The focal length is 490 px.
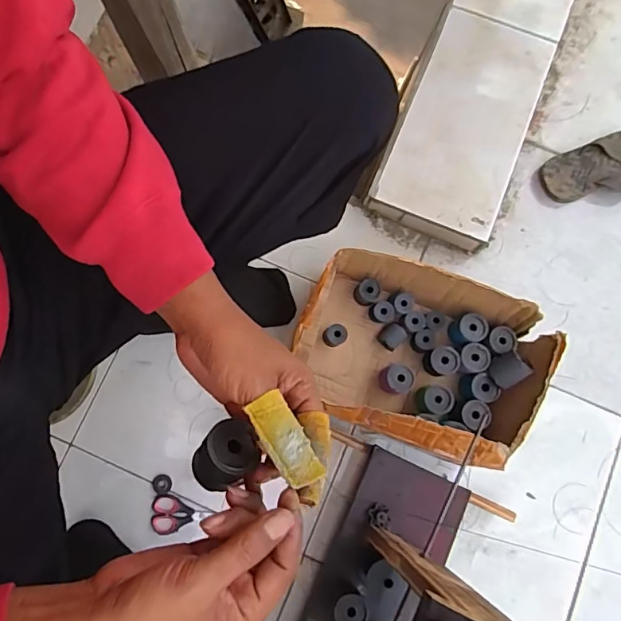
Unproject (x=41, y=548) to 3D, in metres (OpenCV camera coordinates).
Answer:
(-0.255, 0.225, 0.437)

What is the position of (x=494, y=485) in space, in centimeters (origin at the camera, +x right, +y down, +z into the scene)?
(28.5, 27.7, 80.6)

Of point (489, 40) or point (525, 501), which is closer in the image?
point (525, 501)

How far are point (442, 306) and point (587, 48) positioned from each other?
603 mm

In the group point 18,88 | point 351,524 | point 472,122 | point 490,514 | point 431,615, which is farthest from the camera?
point 472,122

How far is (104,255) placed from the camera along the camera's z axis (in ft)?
1.221

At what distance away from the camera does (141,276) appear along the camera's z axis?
15.00 inches

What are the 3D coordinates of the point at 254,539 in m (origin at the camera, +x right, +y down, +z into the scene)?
(-0.037, 0.145, 0.308)

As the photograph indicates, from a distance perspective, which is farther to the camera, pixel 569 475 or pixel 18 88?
pixel 569 475

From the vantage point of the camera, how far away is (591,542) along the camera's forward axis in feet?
2.628

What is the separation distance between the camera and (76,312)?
482mm

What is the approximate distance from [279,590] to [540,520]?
0.627 m

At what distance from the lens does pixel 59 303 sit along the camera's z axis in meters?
0.460

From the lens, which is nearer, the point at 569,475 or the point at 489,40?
the point at 569,475

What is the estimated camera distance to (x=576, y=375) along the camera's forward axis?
0.856 meters

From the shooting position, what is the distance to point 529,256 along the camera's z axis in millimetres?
887

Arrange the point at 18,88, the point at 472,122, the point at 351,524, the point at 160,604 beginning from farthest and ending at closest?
the point at 472,122, the point at 351,524, the point at 18,88, the point at 160,604

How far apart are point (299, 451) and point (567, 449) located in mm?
660

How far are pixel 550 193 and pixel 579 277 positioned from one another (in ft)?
0.509

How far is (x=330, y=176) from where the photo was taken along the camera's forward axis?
0.432 m

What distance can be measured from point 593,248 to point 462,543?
21.59 inches

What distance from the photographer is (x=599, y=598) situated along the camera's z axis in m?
0.790

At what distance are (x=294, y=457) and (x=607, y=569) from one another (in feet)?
2.301
